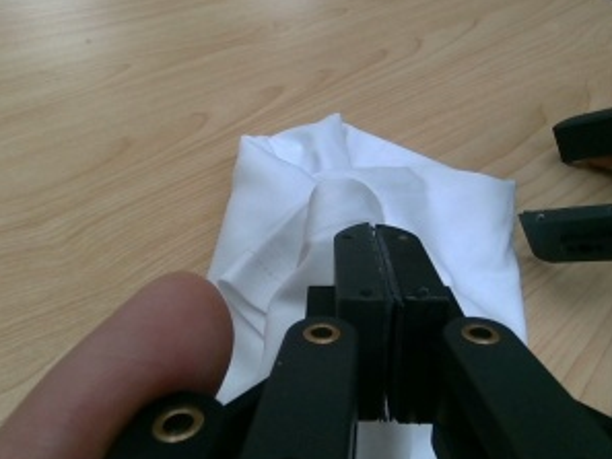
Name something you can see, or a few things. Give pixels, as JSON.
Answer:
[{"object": "cloth", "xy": [382, 208]}]

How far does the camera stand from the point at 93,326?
0.568ft

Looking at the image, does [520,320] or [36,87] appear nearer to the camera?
[520,320]

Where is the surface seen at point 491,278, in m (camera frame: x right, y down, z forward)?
(0.079, 0.021, 0.186)

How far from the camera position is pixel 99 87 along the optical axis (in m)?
0.259

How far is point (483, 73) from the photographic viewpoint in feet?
0.972

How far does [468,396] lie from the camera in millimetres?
60

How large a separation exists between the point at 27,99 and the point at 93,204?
0.089m

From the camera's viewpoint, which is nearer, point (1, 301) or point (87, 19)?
point (1, 301)

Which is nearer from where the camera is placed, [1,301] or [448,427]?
[448,427]

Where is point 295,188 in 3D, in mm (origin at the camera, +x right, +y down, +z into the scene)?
(-4, -17, 183)

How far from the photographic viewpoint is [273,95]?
26.5cm

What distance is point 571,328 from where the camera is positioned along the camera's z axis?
18.3 centimetres

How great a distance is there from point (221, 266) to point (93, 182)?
0.084m

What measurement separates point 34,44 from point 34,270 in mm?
169

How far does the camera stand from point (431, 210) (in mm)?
201

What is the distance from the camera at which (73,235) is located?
197 millimetres
